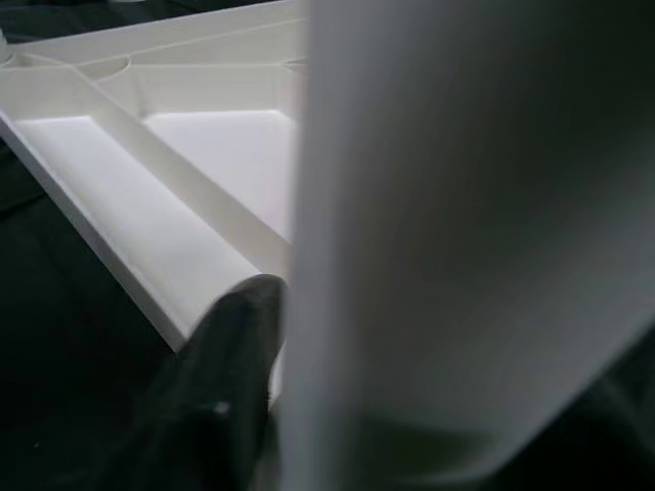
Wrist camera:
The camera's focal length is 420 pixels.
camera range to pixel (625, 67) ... 4.4 in
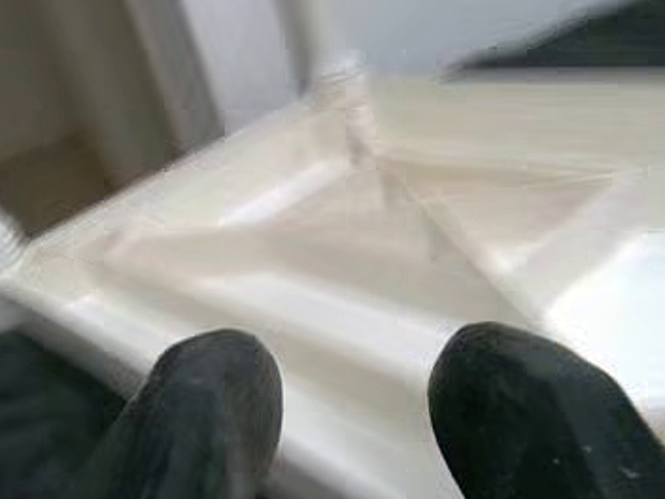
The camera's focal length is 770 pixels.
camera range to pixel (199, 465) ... 2.5 in
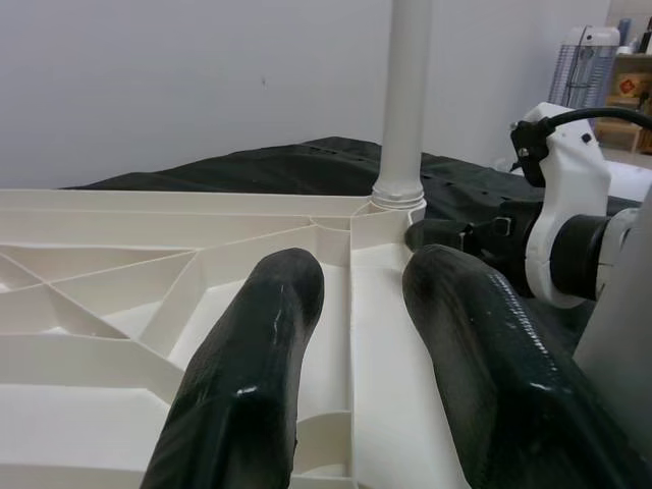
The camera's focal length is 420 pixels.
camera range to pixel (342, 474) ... 5.8 in
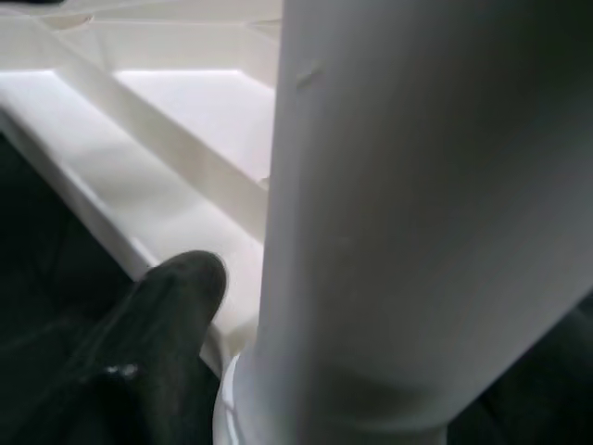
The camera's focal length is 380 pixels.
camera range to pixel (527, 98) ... 1.6 in
